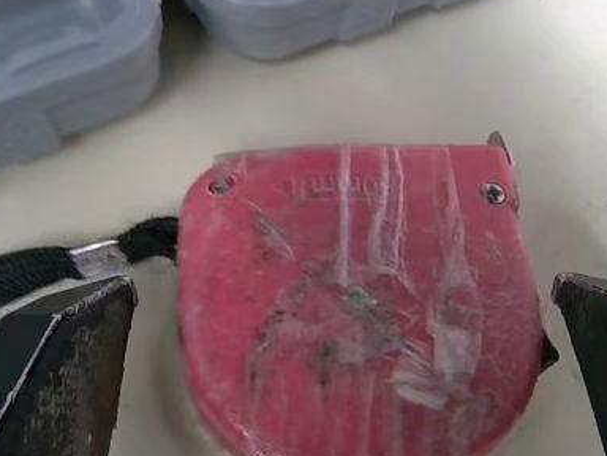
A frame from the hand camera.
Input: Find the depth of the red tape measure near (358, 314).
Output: It's about 0.088 m away.
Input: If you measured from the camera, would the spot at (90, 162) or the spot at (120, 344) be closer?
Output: The spot at (120, 344) is in front.
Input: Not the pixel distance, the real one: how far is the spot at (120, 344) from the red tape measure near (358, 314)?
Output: I'd say 0.038 m.
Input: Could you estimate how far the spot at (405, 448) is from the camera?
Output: I'd estimate 0.079 m.
